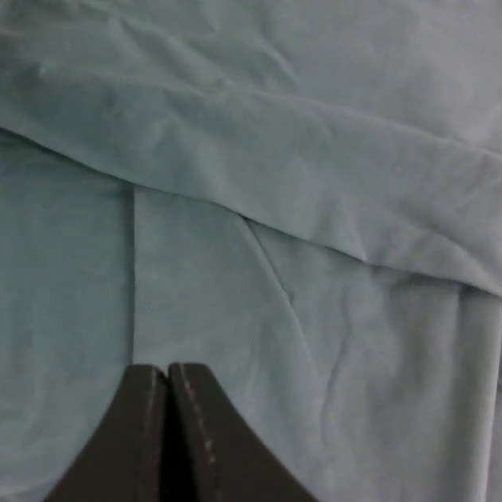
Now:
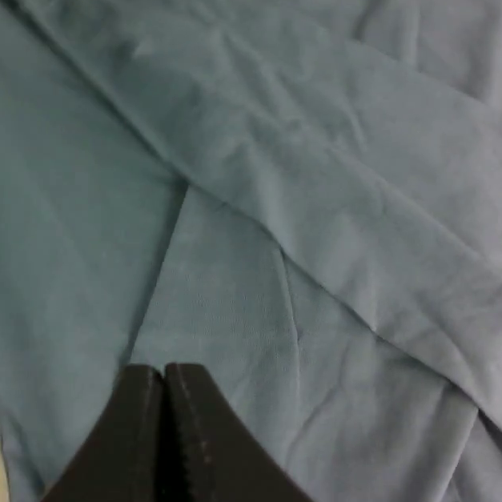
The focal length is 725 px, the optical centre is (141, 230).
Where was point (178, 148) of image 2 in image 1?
[114, 156]
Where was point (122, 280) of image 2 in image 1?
[99, 310]
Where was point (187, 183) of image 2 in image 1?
[132, 188]
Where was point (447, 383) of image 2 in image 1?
[460, 287]
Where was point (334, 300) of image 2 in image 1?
[313, 246]
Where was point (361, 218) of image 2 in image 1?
[316, 151]
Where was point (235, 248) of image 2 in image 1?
[200, 233]
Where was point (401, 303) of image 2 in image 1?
[385, 222]
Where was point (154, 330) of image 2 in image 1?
[147, 349]
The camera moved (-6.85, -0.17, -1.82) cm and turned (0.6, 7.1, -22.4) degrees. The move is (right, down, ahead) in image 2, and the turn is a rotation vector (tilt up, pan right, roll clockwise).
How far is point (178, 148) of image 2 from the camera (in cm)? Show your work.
Match in image 1: (114, 156)
Lens distortion: small
Corrected for the turn = (114, 156) rotated by (-0.6, -7.1, 22.4) degrees = (55, 141)
Parallax in x = 55 - 178 = -123 px
Pixels from centre = 55 - 141 = -86 px
Depth = (focal length * move right - pixels from centre * move ahead) / parallax = (725 * (-6.85) - (-86) * (-1.82)) / (-123) = (-4966.25 - 156.52) / (-123) = -5122.77 / (-123) = 41.6 cm
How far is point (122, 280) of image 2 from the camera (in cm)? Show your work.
Match in image 1: (99, 310)
Lens distortion: small
Corrected for the turn = (99, 310) rotated by (-0.6, -7.1, 22.4) degrees = (-20, 279)
Parallax in x = -20 - 122 = -142 px
Pixels from centre = -20 - 141 = -161 px
Depth = (focal length * move right - pixels from centre * move ahead) / parallax = (725 * (-6.85) - (-161) * (-1.82)) / (-142) = (-4966.25 - 293.02) / (-142) = -5259.27 / (-142) = 37.0 cm
